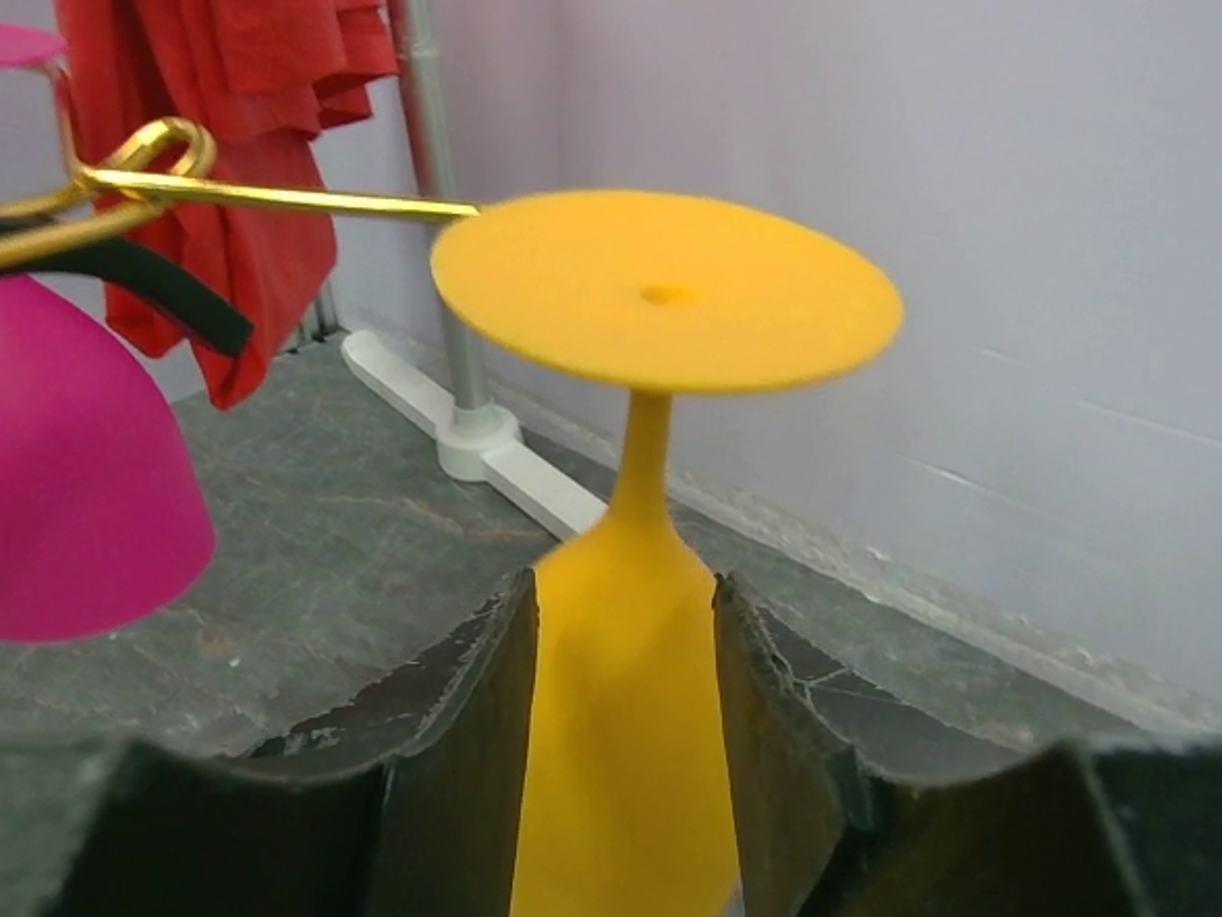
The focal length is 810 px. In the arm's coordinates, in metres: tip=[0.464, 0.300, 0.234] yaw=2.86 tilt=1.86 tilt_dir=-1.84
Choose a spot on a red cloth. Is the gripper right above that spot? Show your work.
Red cloth: pixel (268, 73)
Going straight down, the gripper lands at: (624, 592)
Gap right in the image ≈ -0.118 m
Gap up in the image ≈ 0.177 m
Image right, in the arm's axes = (cos(yaw), sin(yaw)) = (cos(2.86), sin(2.86)) = (-0.961, 0.278)
Image up, in the arm's axes = (-sin(yaw), cos(yaw)) = (-0.278, -0.961)
Move = gap right × image right + gap up × image up = -0.118 × (-0.961, 0.278) + 0.177 × (-0.278, -0.961) = (0.064, -0.203) m
Target = tip + move = (0.464, 0.300) + (0.064, -0.203) = (0.528, 0.097) m
Length of the move = √(0.064² + (-0.203)²) = 0.213 m
Lined up (within 0.02 m)? 0.213 ≥ 0.02, so no
